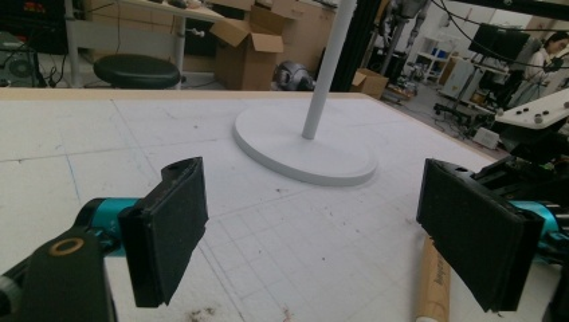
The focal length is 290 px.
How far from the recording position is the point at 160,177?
0.274 meters

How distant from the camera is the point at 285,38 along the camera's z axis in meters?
2.834

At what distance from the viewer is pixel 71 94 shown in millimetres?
377

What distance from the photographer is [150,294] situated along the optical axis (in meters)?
0.067

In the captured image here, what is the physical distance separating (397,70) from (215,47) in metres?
2.300

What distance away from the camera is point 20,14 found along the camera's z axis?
74.23 inches

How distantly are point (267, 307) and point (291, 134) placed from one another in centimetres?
25.9

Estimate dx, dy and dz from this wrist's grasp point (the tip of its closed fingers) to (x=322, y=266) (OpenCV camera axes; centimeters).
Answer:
(2.0, 7.8, 11.7)

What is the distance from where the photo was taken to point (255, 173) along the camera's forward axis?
321 millimetres

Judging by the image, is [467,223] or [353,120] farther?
[353,120]

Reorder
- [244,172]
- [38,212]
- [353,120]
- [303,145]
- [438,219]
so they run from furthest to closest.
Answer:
1. [353,120]
2. [303,145]
3. [244,172]
4. [38,212]
5. [438,219]

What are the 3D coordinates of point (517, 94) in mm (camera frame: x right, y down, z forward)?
(2506, -697, 3085)

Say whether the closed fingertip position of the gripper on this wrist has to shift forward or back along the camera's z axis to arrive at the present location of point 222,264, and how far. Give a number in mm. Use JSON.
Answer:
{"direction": "forward", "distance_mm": 95}

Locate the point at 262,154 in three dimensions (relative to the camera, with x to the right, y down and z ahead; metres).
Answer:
(-0.024, -0.005, 0.338)

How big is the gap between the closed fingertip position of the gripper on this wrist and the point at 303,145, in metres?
0.276

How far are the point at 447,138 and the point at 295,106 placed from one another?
0.353 metres

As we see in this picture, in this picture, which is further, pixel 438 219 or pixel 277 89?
pixel 277 89

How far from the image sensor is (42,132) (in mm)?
290

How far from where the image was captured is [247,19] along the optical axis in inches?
101.99

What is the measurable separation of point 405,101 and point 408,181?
3548 mm

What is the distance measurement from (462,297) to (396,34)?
12.047ft

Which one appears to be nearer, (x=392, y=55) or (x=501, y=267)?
(x=501, y=267)

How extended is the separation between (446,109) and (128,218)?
159.36 inches

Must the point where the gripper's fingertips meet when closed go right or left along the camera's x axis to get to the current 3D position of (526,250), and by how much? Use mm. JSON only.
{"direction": "right", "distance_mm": 42}

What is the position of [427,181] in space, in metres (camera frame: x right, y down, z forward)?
(0.048, 0.007, 0.097)

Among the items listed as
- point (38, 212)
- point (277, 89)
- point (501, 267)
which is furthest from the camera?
point (277, 89)

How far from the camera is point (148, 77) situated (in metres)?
1.103
